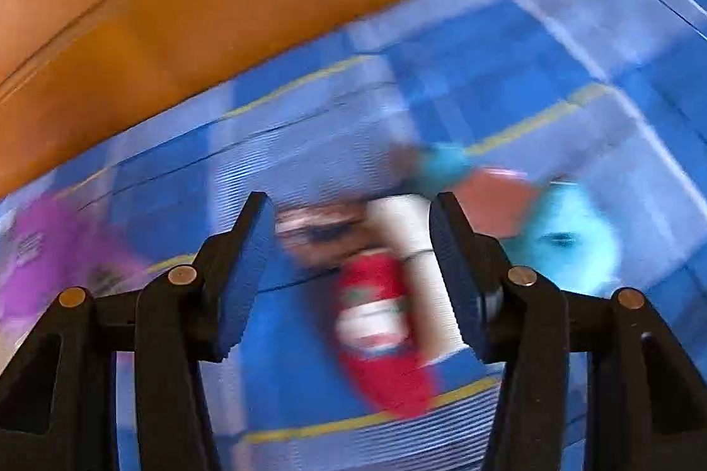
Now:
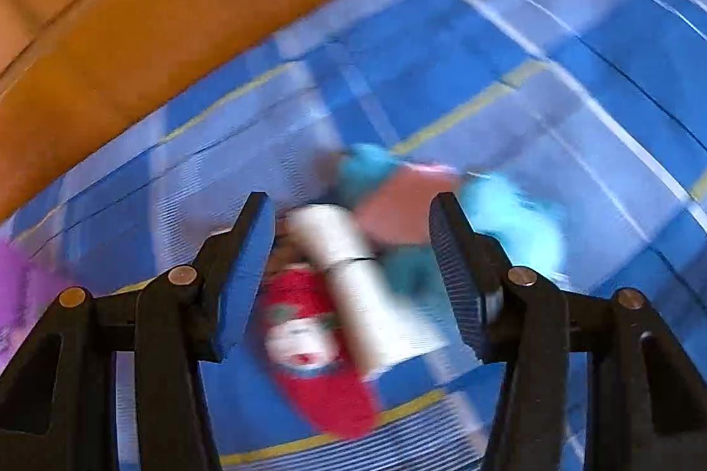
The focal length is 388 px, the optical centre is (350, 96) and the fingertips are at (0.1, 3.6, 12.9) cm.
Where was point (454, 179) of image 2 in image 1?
[525, 184]
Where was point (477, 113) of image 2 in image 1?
[544, 127]
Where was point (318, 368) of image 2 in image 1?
[386, 350]
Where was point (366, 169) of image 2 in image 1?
[442, 167]
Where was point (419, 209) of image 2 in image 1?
[496, 209]
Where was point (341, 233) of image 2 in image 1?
[420, 225]
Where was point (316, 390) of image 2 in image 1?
[382, 370]
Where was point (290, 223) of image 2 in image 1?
[370, 212]
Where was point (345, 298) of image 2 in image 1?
[419, 286]
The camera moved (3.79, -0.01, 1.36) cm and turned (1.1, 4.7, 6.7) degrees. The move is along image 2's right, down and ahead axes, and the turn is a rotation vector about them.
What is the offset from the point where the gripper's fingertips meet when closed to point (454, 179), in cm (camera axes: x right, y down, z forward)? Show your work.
Same point in image 1: (525, 184)
Lens distortion: too large to triangulate
Depth ≈ 22.4 cm
Right of the camera ≈ 6.2 cm
Down from the camera ≈ 5.0 cm
Offset = (right, down, depth) - fingertips = (6.2, 5.0, 22.4) - (0.1, 3.6, 12.9) = (6.1, 1.4, 9.5) cm
Between the fingers? no
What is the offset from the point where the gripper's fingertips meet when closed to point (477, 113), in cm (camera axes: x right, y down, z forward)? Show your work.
Same point in image 1: (544, 127)
Lens distortion: too large to triangulate
Depth ≈ 27.2 cm
Right of the camera ≈ 9.3 cm
Down from the camera ≈ 1.2 cm
Offset = (right, down, depth) - fingertips = (9.3, 1.2, 27.2) - (0.1, 3.6, 12.9) = (9.2, -2.4, 14.3) cm
Between the fingers? no
